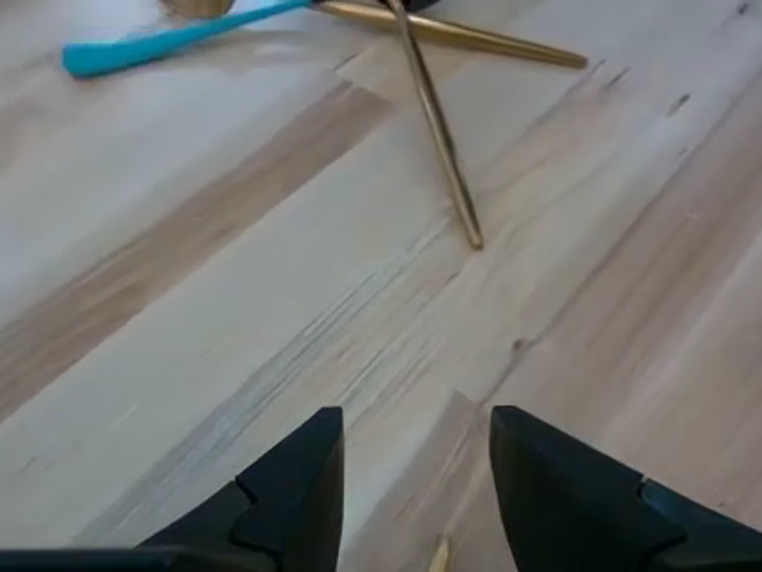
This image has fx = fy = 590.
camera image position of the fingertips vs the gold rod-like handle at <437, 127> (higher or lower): lower
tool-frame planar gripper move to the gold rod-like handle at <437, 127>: right 1.7 cm, then up 5.2 cm
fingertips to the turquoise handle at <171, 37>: left 9.6 cm, then up 9.0 cm, then forward 19.0 cm
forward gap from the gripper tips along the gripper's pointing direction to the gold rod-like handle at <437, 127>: 14.3 cm
